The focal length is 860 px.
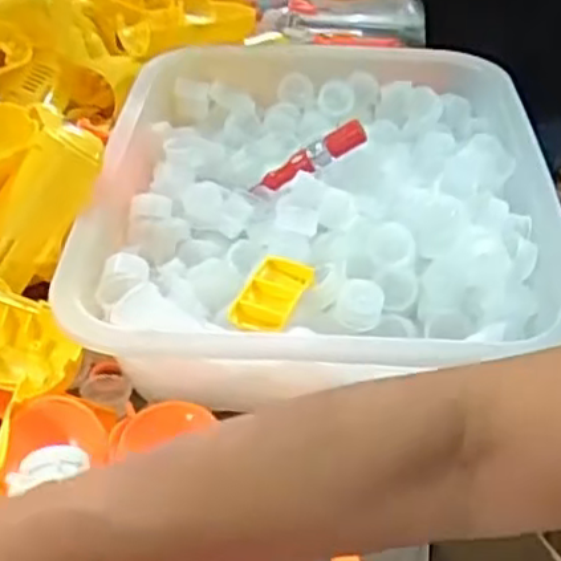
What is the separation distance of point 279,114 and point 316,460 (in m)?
0.431

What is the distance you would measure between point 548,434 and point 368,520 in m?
0.075

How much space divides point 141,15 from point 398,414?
1.881 ft

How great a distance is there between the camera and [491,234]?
52.5 cm

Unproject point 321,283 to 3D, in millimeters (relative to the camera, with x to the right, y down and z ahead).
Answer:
(25, 2, 525)

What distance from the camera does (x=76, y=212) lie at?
527 millimetres

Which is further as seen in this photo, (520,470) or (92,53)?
(92,53)

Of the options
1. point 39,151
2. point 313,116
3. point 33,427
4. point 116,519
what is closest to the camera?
point 116,519

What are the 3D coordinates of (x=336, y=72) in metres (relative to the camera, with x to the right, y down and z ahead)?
(0.046, -0.171, 0.709)

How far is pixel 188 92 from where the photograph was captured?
27.49 inches

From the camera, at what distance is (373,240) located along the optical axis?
21.60 inches

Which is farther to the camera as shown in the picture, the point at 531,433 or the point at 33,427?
the point at 33,427

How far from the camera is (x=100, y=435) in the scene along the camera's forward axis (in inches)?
18.60

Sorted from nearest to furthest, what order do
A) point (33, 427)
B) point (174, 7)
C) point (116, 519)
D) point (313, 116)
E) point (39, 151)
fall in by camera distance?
1. point (116, 519)
2. point (33, 427)
3. point (39, 151)
4. point (313, 116)
5. point (174, 7)

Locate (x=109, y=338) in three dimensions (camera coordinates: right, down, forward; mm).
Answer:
(-89, 30, 451)

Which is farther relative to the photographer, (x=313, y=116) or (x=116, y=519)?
(x=313, y=116)

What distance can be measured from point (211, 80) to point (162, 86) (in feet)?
0.179

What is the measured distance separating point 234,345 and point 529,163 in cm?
27.1

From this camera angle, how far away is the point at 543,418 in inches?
12.38

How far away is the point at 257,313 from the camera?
0.500m

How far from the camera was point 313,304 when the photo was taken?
1.726 feet

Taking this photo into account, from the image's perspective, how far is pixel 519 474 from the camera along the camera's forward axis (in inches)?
12.58

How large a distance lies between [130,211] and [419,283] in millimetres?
194
